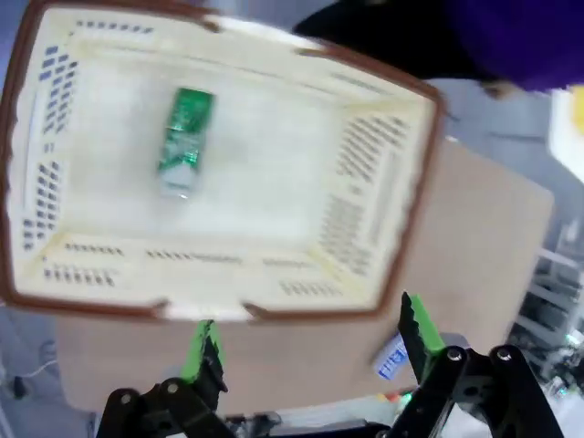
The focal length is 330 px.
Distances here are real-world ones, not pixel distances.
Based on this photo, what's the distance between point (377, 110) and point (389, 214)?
13.9 cm

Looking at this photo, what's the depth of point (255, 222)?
47.5 cm

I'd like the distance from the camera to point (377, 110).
38.8 cm

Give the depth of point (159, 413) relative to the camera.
9.6 cm

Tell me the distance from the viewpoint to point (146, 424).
9.6 cm

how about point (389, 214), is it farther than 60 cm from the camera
no

